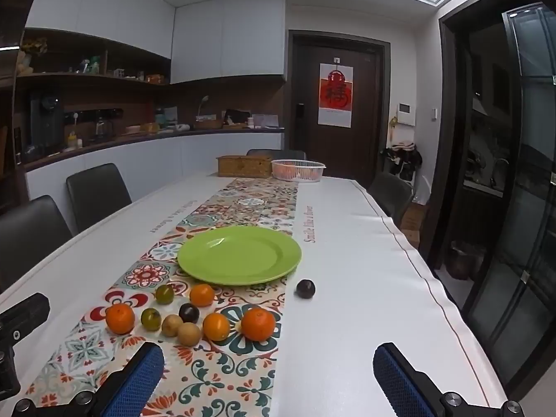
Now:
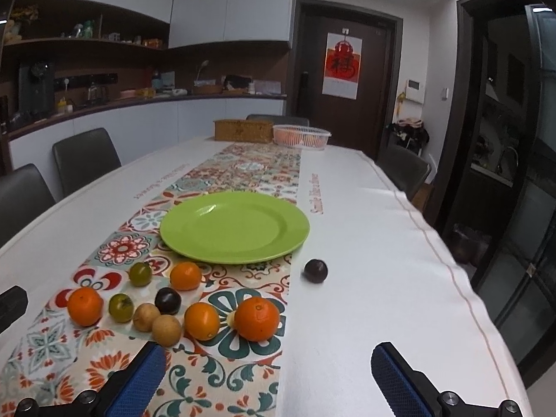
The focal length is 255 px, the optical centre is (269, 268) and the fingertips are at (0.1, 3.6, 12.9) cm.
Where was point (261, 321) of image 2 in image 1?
[261, 324]
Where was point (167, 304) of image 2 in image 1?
[188, 316]
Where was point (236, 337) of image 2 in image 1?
[243, 338]
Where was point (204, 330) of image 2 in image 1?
[218, 333]
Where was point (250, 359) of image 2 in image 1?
[254, 354]
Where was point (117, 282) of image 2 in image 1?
[145, 301]
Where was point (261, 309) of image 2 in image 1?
[261, 315]
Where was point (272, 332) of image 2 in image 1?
[270, 333]
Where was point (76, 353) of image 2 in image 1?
[113, 354]
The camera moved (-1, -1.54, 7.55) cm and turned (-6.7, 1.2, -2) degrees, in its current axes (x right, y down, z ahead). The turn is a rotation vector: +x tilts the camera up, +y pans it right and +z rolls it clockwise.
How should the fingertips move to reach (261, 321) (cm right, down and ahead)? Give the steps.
In image 1: (261, 324)
Lens distortion: small
Without the rotation = (261, 324) rotated by (6.7, -1.2, 2) degrees = (254, 293)
Shift in y = 293 − 321 = -28 px
Pixels from centre = 293 − 268 = 25 px
Depth = (focal length × move down − pixels from centre × move ahead) ÷ shift = (255 × (-1.54) − 25 × 7.55) ÷ (-28) = (-392.7 − 188.75) ÷ (-28) = -581.45 ÷ (-28) = 20.8 cm
Right of the camera = (x − centre x) × depth ÷ focal length = (261 − 269) × 20.8 ÷ 255 = -0.7 cm
Down from the camera = (y − centre y) × depth ÷ focal length = (321 − 268) × 20.8 ÷ 255 = 4.3 cm
Offset = (right, down, depth) − fingertips = (-0.7, 4.3, 20.8) − (0.1, 3.6, 12.9) = (-0.8, 0.7, 7.9) cm
Between the fingers? no
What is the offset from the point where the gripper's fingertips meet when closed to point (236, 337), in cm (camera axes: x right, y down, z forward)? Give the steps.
In image 1: (243, 338)
Lens distortion: small
Without the rotation = (243, 338) rotated by (6.7, -1.2, 2) degrees = (236, 306)
Shift in y = 306 − 337 = -31 px
Pixels from centre = 306 − 268 = 38 px
Depth = (focal length × move down − pixels from centre × move ahead) ÷ shift = (255 × (-1.54) − 38 × 7.55) ÷ (-31) = (-392.7 − 286.9) ÷ (-31) = -679.6 ÷ (-31) = 21.9 cm
Right of the camera ≈ -2.9 cm
Down from the camera ≈ 6.1 cm
Offset = (right, down, depth) − fingertips = (-2.9, 6.1, 21.9) − (0.1, 3.6, 12.9) = (-3.0, 2.5, 9.0) cm
Between the fingers? no
